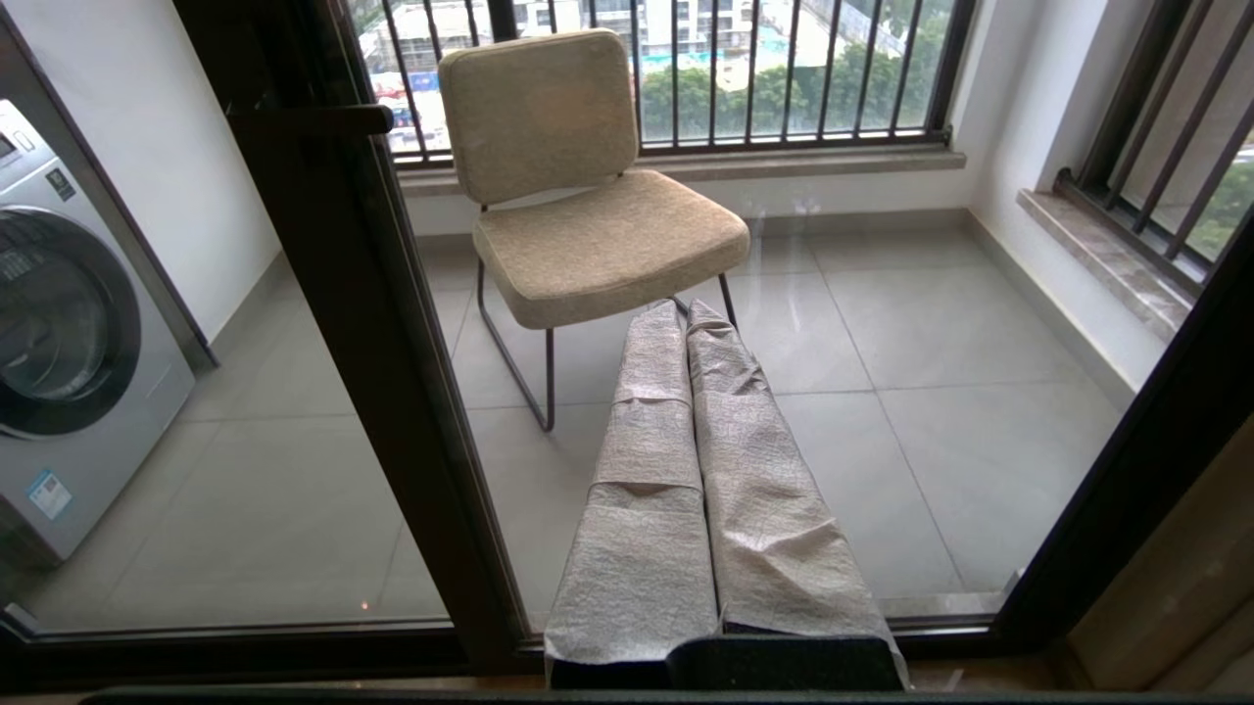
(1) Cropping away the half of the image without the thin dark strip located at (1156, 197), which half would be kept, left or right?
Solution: right
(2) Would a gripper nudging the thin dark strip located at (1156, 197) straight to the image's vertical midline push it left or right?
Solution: left
